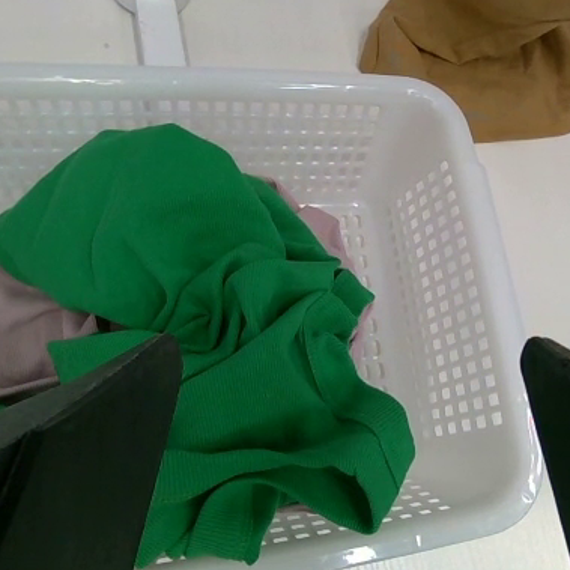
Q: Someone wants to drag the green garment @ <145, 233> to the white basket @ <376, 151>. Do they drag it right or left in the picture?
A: right
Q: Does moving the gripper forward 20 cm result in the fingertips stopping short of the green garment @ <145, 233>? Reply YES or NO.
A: NO
